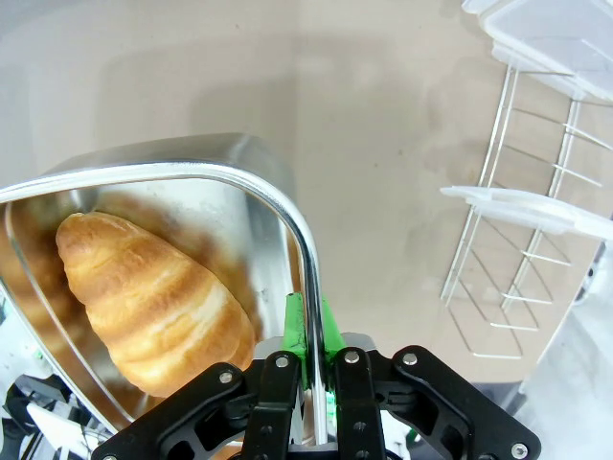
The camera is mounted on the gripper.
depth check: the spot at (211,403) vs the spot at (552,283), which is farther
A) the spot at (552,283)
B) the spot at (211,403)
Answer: A
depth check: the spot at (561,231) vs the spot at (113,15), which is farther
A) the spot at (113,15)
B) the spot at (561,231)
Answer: B
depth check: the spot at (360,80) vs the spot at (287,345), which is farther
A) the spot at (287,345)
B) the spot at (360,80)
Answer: B
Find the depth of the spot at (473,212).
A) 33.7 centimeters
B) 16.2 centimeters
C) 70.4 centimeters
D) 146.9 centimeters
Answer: A
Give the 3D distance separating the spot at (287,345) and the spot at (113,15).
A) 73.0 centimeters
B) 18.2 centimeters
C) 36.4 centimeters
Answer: C
